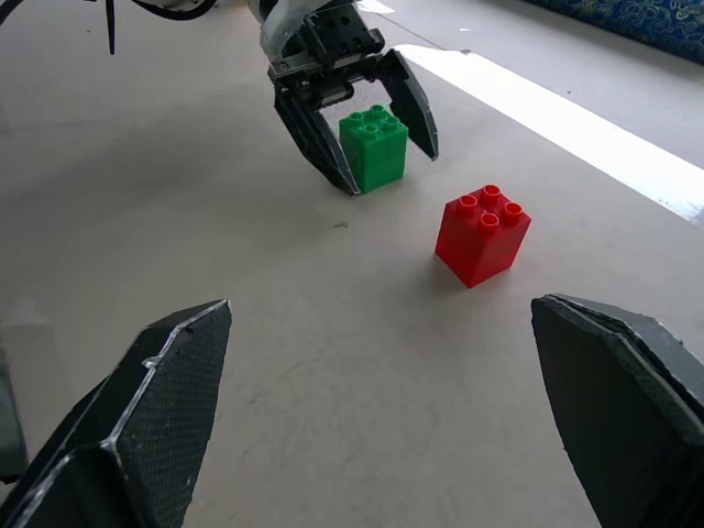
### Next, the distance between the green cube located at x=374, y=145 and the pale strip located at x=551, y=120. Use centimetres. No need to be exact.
~16 centimetres.

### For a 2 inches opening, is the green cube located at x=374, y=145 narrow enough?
Yes.

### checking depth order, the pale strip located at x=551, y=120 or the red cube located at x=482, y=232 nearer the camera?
The red cube.

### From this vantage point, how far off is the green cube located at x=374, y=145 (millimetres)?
~244 millimetres.

